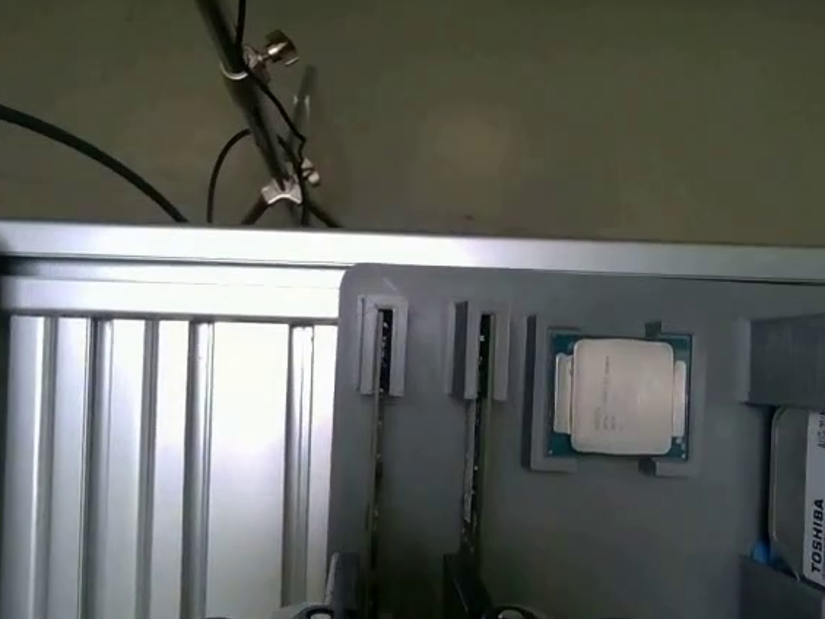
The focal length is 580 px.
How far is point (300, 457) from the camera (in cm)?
23.2
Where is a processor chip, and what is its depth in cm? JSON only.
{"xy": [616, 396], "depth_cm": 20.9}
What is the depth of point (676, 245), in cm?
23.1
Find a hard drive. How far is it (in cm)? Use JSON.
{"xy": [803, 498], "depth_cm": 20.0}
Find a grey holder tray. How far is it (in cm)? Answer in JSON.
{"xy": [621, 549], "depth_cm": 22.1}
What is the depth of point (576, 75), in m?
1.11
